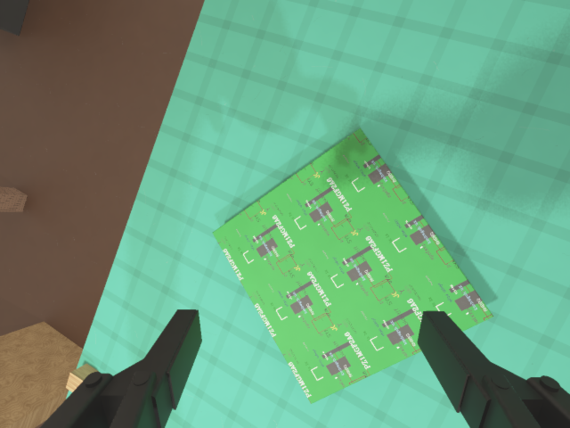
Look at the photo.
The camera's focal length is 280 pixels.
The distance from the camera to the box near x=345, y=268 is 25.3 cm.
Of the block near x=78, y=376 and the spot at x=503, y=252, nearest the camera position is the spot at x=503, y=252.
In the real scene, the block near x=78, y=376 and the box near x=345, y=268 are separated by 34.6 cm, point to point.
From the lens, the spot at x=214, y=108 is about 31.3 cm away.
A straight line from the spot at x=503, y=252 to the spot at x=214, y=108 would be 31.3 cm long.
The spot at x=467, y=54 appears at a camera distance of 24.8 cm.
